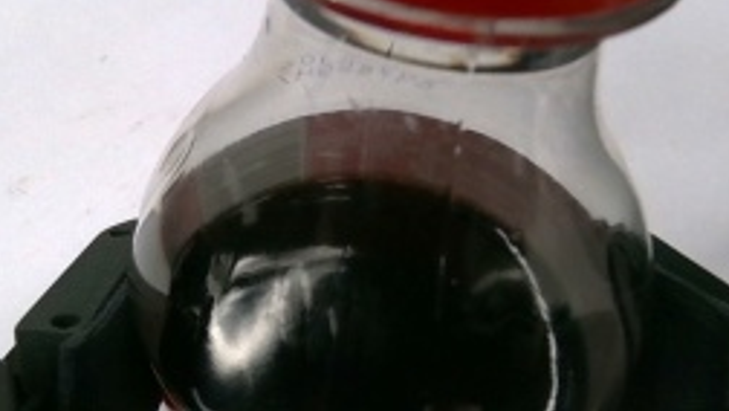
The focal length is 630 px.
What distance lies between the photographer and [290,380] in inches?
2.74

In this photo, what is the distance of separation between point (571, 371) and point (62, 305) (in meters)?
0.06

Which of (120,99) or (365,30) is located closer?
(365,30)

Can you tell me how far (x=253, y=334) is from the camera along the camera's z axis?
2.77 inches

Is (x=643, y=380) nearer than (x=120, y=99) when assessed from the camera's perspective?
Yes

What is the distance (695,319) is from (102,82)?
285 mm

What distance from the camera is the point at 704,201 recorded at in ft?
0.96

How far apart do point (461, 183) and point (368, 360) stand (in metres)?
0.02

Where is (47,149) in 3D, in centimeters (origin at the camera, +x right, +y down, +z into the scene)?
(-13.9, -2.5, 26.7)

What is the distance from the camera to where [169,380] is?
7.7cm

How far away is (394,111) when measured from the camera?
0.07 metres

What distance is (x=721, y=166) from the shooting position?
12.24 inches

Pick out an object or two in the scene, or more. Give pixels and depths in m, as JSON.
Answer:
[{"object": "cola bottle", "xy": [363, 340], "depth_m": 0.068}]

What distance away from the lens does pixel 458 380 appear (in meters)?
0.07

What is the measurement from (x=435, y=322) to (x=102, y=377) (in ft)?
0.14

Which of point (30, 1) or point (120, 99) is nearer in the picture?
point (120, 99)

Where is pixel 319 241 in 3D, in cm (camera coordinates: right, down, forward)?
(-0.5, 0.4, 7.0)

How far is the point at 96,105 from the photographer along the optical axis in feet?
0.95
